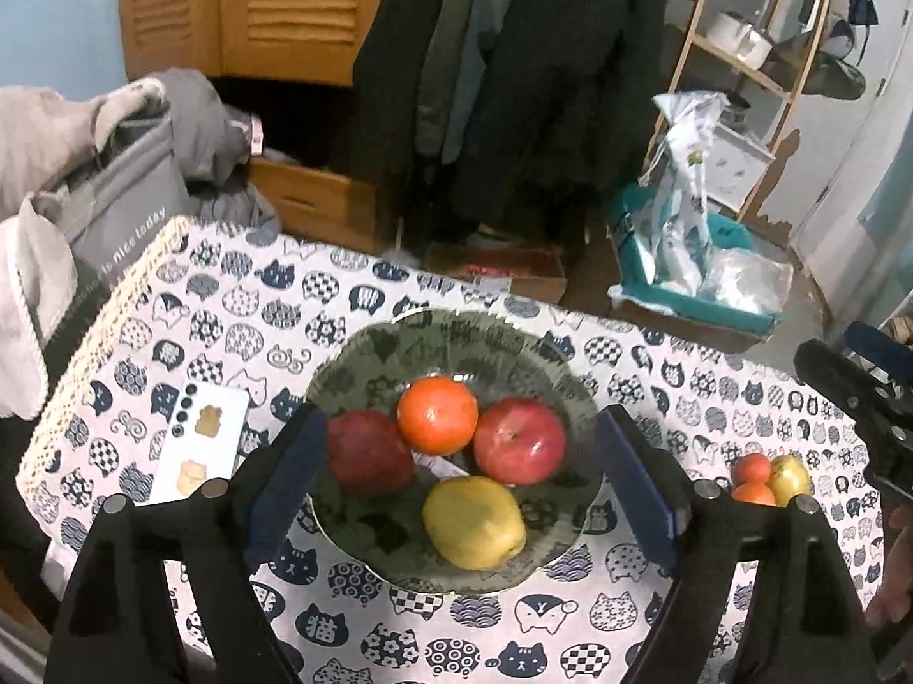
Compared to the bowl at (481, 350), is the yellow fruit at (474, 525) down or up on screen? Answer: down
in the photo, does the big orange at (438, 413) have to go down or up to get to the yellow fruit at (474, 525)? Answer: down
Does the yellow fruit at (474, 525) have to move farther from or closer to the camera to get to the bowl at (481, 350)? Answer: farther
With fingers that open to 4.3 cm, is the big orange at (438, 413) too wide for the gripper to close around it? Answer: yes
